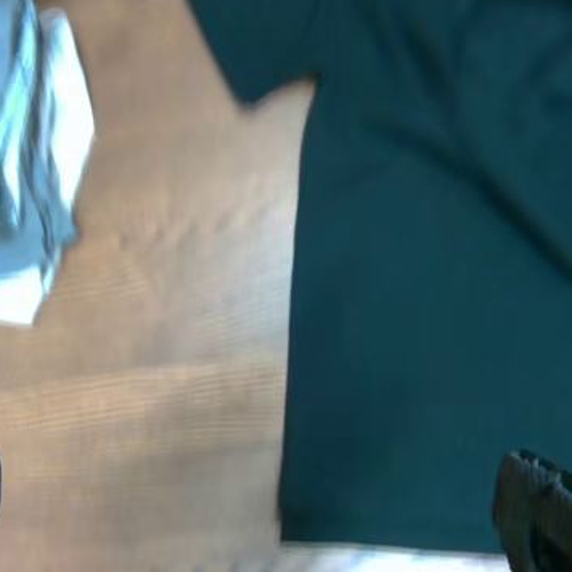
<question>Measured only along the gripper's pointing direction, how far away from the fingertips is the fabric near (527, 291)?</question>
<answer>29.8 cm</answer>
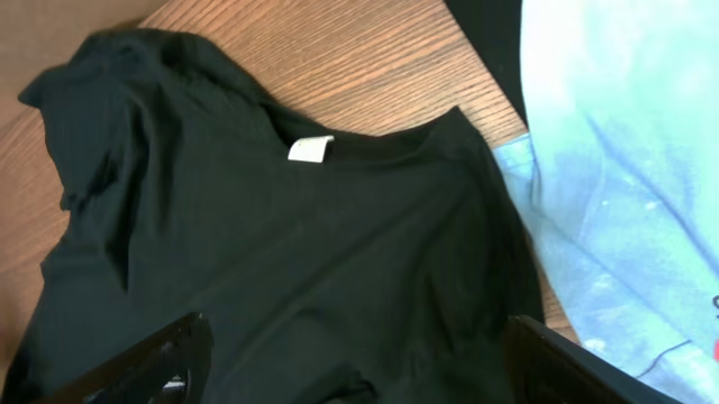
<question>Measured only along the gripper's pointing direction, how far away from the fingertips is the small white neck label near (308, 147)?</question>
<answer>21.6 cm</answer>
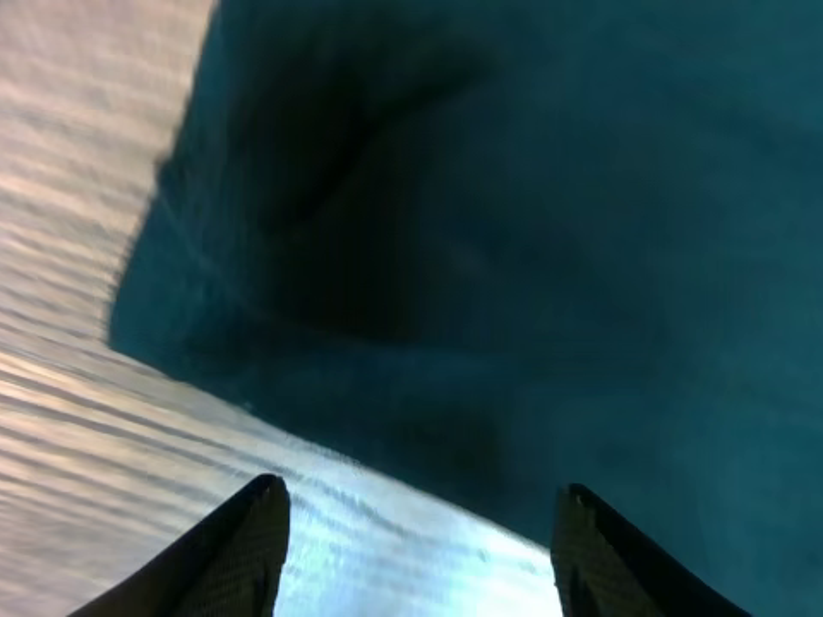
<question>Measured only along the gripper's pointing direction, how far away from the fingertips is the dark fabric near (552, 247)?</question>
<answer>5.0 cm</answer>
